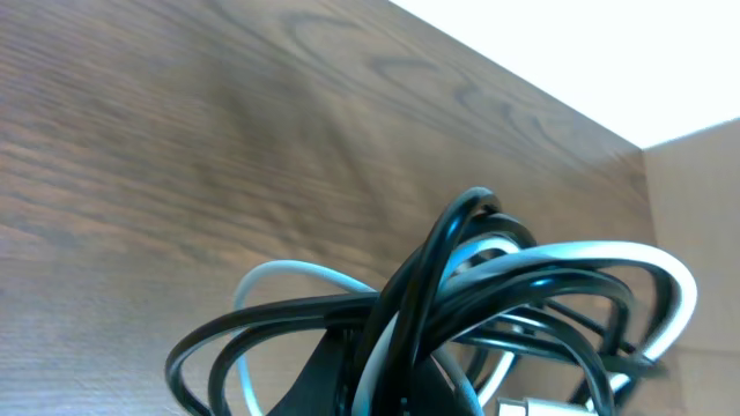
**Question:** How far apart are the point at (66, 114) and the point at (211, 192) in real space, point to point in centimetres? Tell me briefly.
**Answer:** About 10.7cm apart.

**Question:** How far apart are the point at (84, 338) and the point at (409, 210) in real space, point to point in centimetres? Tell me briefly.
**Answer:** About 29.6cm apart.

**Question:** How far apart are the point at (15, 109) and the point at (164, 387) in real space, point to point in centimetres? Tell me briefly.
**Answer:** About 21.0cm apart.

